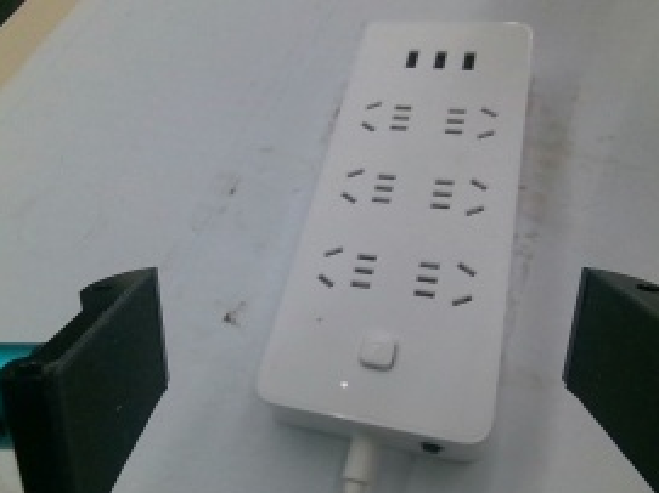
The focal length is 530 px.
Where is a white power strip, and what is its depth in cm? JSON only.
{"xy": [380, 363], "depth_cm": 19.1}
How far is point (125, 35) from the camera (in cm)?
37.0
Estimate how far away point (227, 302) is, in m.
0.252
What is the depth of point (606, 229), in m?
0.237
